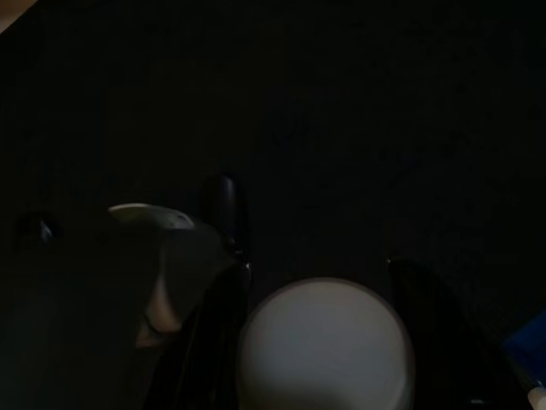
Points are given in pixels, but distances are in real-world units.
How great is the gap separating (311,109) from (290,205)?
5.70 inches

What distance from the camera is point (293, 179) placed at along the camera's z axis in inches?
24.78

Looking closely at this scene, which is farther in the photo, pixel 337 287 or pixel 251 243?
pixel 251 243

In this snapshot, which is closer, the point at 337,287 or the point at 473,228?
the point at 337,287

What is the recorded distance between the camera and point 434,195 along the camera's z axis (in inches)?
24.19

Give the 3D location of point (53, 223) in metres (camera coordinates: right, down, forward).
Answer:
(-0.341, 0.028, 0.666)

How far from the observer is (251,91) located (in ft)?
2.046

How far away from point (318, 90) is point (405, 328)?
0.565 meters

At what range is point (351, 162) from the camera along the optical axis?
62.1cm

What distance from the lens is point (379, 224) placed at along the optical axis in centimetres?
62.5

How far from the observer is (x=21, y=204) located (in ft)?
2.203

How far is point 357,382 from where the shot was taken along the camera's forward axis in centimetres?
7.4

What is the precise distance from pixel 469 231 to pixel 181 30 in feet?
1.698

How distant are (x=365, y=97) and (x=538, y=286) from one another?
373mm

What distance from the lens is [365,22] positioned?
1.968 feet

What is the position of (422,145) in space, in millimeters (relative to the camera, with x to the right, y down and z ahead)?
(217, -86, 610)

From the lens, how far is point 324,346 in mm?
78

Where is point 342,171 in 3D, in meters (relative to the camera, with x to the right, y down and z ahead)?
(0.103, -0.050, 0.624)

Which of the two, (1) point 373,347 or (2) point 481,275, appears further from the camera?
(2) point 481,275

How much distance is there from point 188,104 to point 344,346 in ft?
1.968
